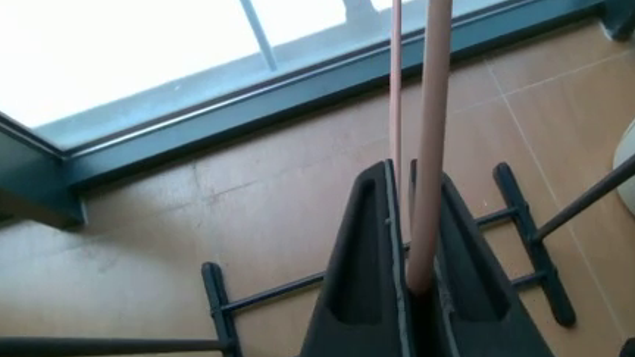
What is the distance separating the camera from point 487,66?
50.13 inches

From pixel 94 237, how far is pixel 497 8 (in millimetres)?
1212

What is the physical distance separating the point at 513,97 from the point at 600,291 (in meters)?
0.532

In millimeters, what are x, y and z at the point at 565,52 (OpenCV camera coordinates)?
(675, -346, 1259)

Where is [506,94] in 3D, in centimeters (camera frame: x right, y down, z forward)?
(50.0, -22.2, 123.6)

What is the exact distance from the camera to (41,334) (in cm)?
120.6

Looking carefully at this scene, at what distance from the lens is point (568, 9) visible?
1244 mm

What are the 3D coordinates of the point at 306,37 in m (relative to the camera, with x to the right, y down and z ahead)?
(-0.024, -0.352, 1.226)

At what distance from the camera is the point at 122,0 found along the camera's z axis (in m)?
0.968

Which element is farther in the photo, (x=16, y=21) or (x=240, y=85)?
(x=240, y=85)

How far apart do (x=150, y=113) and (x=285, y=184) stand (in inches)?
15.49

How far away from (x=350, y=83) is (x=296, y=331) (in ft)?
2.073

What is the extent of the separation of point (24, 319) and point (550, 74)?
1.473 meters

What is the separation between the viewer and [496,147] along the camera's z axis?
118.8cm

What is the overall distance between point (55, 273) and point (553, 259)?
1.218 meters

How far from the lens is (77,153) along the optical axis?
51.07 inches

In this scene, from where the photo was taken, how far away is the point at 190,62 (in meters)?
1.188

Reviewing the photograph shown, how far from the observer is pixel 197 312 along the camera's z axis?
1160mm

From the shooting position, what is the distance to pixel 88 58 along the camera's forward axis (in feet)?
3.521
